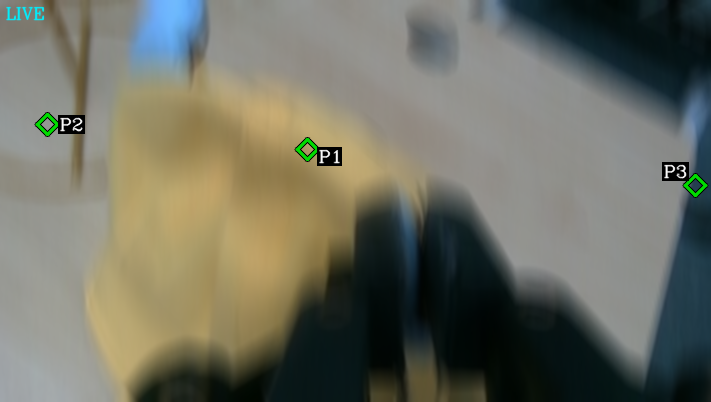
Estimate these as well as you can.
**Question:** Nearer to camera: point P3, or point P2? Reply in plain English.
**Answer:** Checking point P3 against point P2, the one with less depth is point P2.

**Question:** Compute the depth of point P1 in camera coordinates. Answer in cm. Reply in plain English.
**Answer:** Point P1 is at a depth of 13.4 centimeters.

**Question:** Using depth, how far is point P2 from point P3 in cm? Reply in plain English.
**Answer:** Going straight from point P2 to point P3 covers 153.7 centimeters.

